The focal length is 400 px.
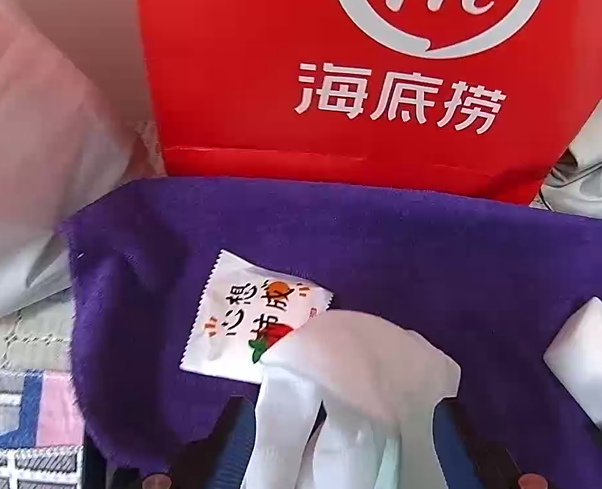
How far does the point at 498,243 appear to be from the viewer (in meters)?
0.22

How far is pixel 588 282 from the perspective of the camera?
0.22 metres

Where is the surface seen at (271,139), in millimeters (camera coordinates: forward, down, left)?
(188, -50, 14)

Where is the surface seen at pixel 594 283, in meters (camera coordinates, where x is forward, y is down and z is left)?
(0.218, 0.020, -0.196)

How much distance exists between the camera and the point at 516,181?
0.696ft

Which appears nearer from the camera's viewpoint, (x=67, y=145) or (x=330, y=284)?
(x=67, y=145)

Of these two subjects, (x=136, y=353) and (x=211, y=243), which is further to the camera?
(x=211, y=243)

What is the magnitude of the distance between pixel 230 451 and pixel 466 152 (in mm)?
177

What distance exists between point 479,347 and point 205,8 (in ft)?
0.67

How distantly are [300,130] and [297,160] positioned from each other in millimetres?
19

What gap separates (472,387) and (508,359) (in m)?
0.03

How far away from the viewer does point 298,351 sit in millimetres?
123

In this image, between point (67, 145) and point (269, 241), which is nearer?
point (67, 145)

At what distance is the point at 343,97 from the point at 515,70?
8.0 centimetres

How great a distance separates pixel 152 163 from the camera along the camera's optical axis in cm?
21.1

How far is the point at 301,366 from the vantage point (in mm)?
121

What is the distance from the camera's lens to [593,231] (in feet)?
0.72

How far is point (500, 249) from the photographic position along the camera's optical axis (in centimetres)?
22.1

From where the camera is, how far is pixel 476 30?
13.8 centimetres

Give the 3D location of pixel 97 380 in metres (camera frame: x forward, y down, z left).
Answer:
(0.134, 0.049, 0.080)

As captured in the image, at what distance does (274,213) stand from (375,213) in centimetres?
5.3
